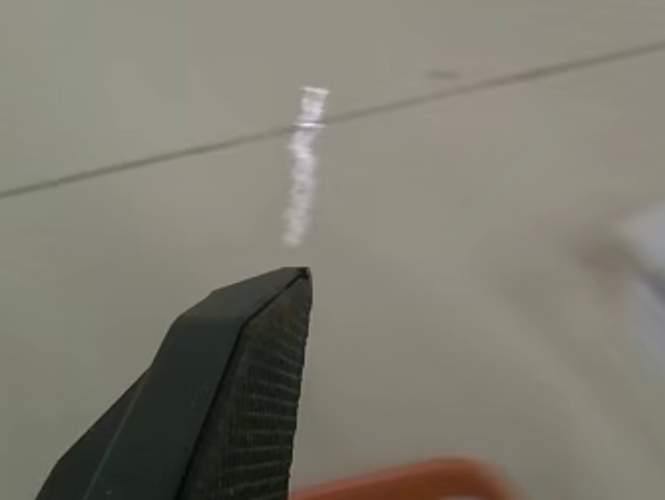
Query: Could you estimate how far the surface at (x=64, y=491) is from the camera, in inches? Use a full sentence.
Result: The surface at (x=64, y=491) lies at roughly 2.7 inches from the camera.
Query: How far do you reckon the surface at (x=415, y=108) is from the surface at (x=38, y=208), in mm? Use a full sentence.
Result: The surface at (x=38, y=208) lies at a distance from the surface at (x=415, y=108) of about 119 millimeters.
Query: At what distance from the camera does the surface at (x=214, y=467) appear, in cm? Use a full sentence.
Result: From the lens, the surface at (x=214, y=467) is about 6.8 centimeters away.
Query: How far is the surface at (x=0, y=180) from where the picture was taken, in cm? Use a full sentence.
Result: The surface at (x=0, y=180) has a depth from the camera of 21.0 centimeters.
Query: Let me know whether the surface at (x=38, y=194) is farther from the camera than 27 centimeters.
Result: no
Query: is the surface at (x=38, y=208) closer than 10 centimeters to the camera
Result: no
